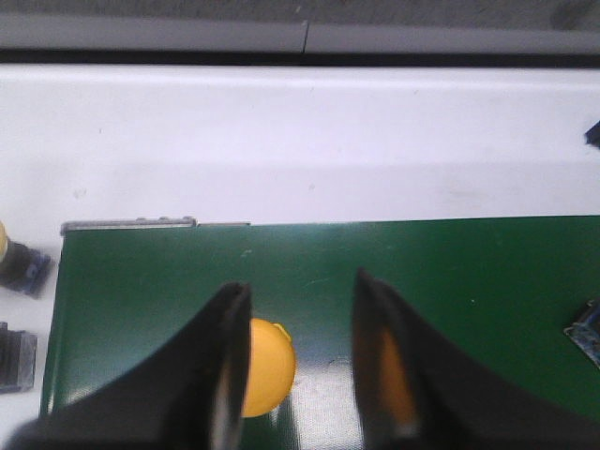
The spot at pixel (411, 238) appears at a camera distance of 29.1 centimeters.
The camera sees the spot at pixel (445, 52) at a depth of 42.8 centimeters.
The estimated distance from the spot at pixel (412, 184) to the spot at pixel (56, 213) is 27.7 centimeters.
